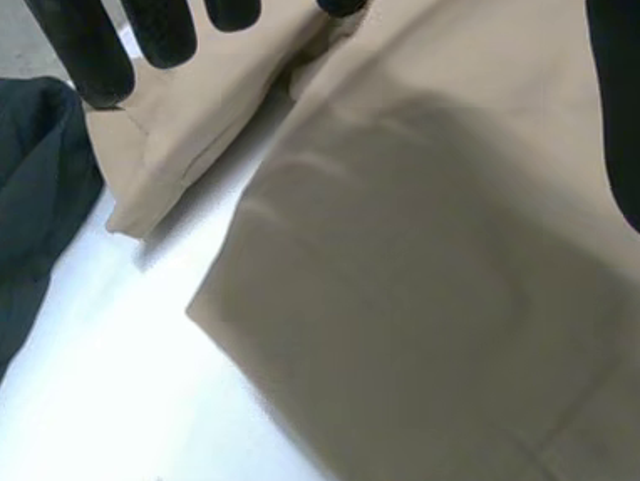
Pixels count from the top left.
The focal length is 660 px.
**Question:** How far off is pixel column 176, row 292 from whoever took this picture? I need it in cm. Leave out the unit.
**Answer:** 29.1

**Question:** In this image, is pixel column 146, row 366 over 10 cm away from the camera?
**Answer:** Yes

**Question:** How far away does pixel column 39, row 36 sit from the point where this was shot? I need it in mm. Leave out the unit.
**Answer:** 671

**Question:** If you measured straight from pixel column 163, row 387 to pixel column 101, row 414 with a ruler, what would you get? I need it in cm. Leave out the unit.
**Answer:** 3.1

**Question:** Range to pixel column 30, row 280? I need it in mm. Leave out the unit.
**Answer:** 361

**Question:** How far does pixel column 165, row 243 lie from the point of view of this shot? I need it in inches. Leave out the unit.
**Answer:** 12.7

